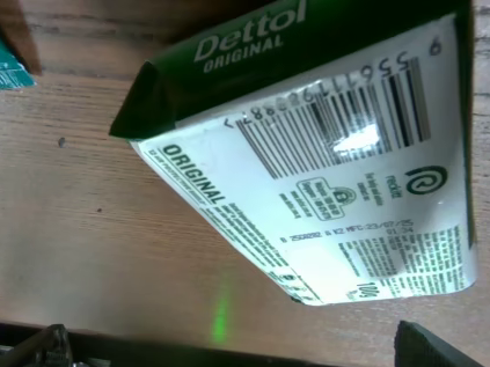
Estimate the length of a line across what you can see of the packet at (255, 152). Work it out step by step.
Real size ~ 5.4 cm
Edge pixels: (139, 154), (469, 151)
Size in pixels = sqrt((469 - 139)**2 + (154 - 151)**2) = 330 px
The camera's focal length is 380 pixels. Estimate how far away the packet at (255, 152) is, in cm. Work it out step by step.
Distance = focal length * real size / size in pixels = 380 * 5.4 / 330 = 6.2 cm
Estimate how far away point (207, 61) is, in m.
0.064
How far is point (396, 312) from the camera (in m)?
0.197
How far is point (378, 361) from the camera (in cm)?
29.7
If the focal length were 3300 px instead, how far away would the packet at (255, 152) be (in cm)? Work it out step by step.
Distance = focal length * real size / size in pixels = 3300 * 5.4 / 330 = 54.0 cm
